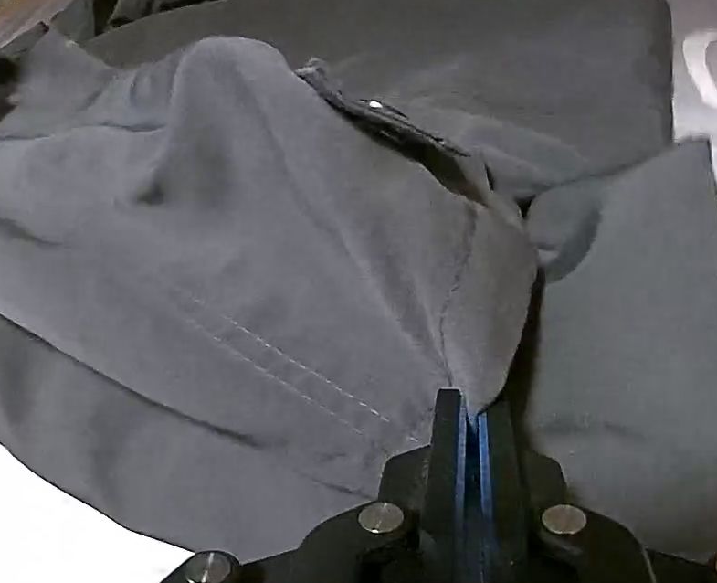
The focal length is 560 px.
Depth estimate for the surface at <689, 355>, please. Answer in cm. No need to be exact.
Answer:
13 centimetres.
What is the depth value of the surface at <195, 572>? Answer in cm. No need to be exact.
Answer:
7 centimetres.
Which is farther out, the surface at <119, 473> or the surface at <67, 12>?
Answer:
The surface at <67, 12>.
